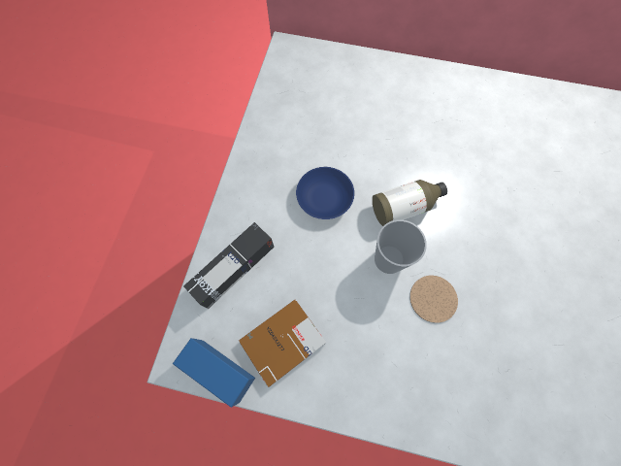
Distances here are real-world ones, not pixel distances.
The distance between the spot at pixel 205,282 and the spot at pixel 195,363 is 14.2 cm.
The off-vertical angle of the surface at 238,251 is 90 degrees.
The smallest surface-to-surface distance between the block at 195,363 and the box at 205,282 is 5.9 cm.
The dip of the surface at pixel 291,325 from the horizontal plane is 0 degrees.
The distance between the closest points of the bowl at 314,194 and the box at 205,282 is 9.3 cm.
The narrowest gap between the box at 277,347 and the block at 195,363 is 1.2 cm.
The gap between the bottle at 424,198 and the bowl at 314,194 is 3.7 cm.
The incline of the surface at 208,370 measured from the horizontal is 0 degrees.
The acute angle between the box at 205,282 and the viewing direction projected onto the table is 46 degrees.
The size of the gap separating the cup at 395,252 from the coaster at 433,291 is 3.7 cm.
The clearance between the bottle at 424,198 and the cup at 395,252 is 2.8 cm.
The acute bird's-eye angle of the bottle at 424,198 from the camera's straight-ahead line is 71 degrees.
